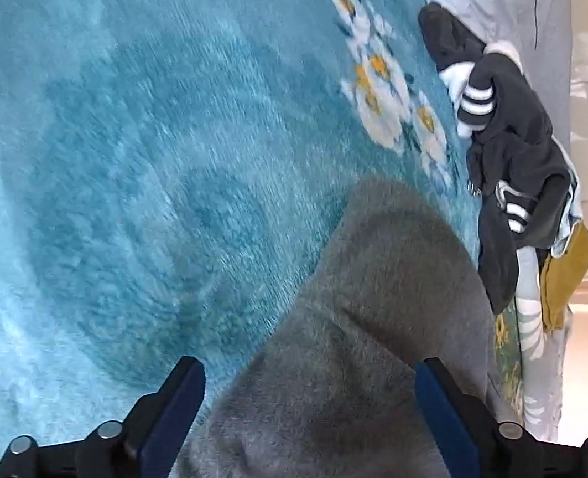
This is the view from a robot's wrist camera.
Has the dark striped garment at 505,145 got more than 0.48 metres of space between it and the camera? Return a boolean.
false
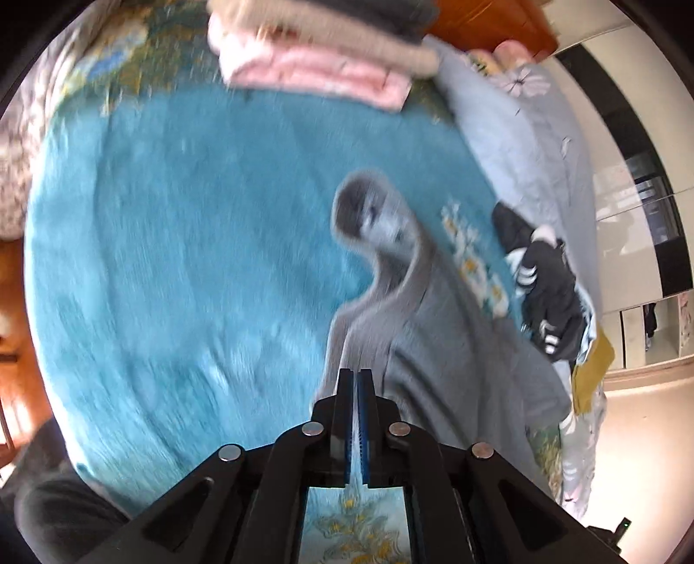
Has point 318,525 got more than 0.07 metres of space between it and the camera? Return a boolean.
true
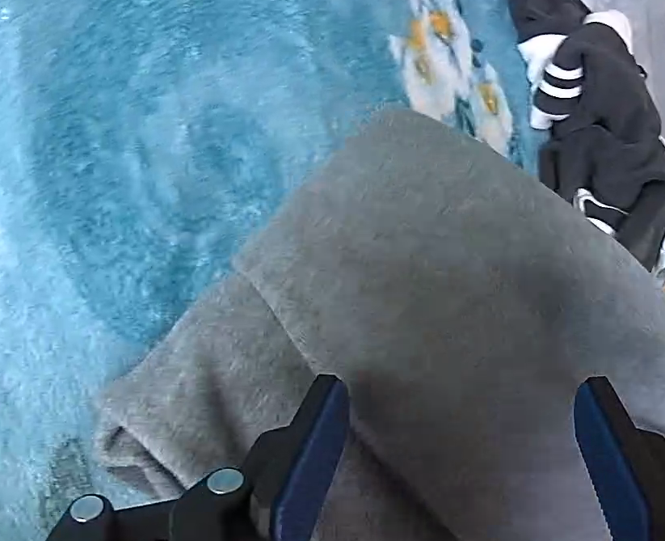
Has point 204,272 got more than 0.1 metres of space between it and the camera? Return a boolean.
true
